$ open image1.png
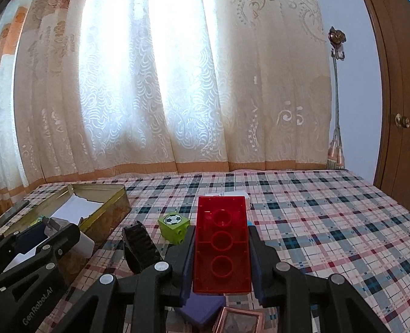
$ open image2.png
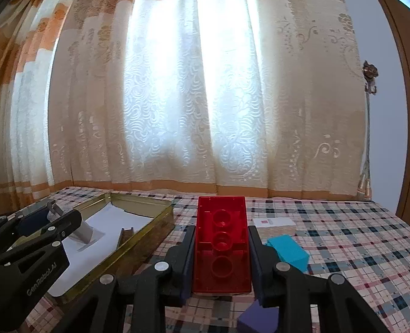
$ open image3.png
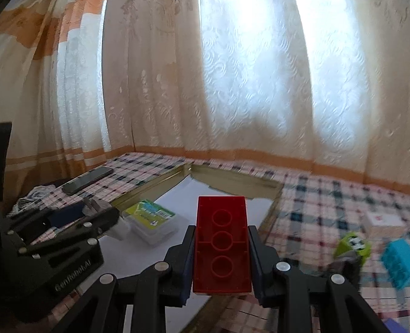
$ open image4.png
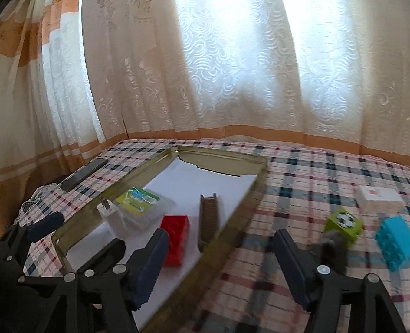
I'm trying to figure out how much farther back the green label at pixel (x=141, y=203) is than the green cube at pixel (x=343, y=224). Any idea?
9.4 centimetres.
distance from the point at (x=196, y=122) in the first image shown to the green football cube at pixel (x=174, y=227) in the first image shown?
30.8 centimetres.
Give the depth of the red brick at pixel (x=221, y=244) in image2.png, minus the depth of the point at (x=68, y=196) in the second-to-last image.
-27.3 centimetres.
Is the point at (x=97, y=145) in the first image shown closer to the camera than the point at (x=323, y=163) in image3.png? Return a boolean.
False
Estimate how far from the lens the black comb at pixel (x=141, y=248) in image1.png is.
18.6 centimetres.
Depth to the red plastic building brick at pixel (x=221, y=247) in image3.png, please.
10.3 centimetres.
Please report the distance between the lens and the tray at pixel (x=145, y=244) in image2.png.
26.0 centimetres.
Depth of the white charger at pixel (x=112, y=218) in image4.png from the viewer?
21.0 centimetres.
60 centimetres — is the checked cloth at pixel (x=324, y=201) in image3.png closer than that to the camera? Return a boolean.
True
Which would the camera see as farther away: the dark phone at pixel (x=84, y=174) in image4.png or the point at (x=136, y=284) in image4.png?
The dark phone at pixel (x=84, y=174) in image4.png.
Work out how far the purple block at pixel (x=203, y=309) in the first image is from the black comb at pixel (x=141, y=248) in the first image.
9.5 centimetres.
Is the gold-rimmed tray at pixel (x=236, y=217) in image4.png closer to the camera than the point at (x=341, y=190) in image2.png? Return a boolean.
True
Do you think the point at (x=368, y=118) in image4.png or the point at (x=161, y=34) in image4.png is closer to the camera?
The point at (x=368, y=118) in image4.png.
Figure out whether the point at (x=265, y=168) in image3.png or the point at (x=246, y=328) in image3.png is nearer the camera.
The point at (x=246, y=328) in image3.png.
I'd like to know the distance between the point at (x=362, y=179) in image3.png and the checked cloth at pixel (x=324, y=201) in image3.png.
17.7 centimetres.
